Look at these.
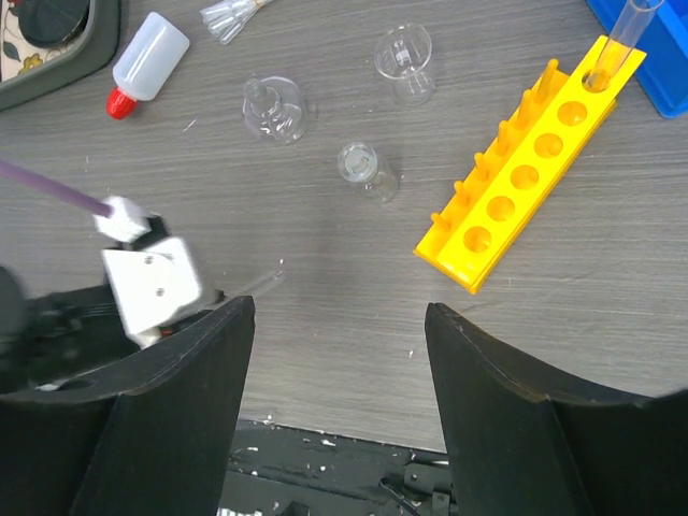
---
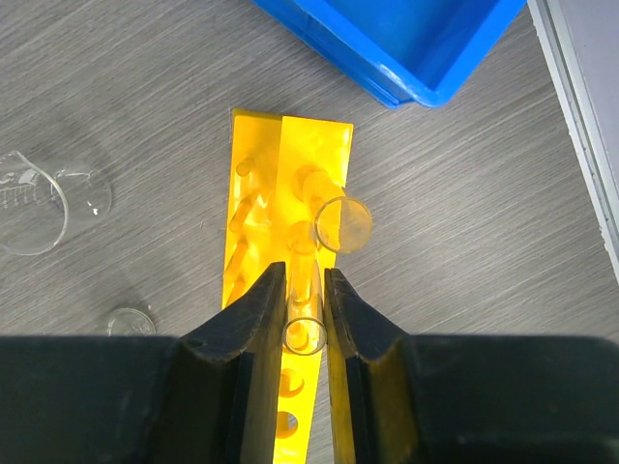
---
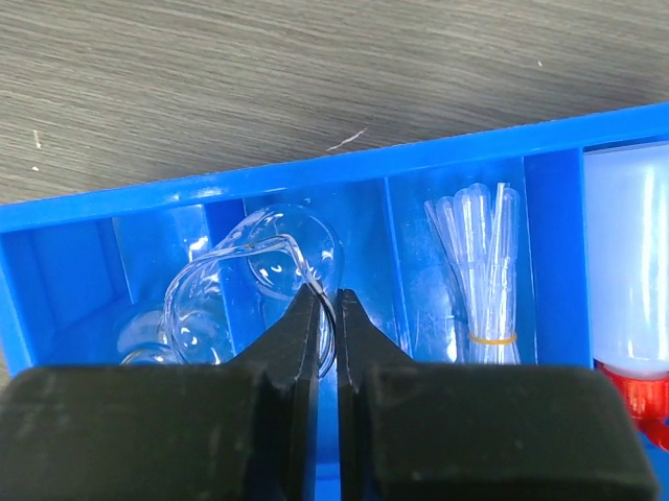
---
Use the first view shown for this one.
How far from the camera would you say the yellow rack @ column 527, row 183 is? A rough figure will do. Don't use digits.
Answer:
Thirty-five centimetres.
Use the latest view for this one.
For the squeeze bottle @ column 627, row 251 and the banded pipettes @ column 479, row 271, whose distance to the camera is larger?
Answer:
The banded pipettes.
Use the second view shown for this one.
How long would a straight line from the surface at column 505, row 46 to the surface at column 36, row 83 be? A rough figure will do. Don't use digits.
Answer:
Thirty-five centimetres.
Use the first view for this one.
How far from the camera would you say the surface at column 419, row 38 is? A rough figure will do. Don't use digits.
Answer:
Forty-three centimetres.
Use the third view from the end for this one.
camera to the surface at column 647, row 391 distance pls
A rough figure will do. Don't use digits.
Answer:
Thirty-eight centimetres.
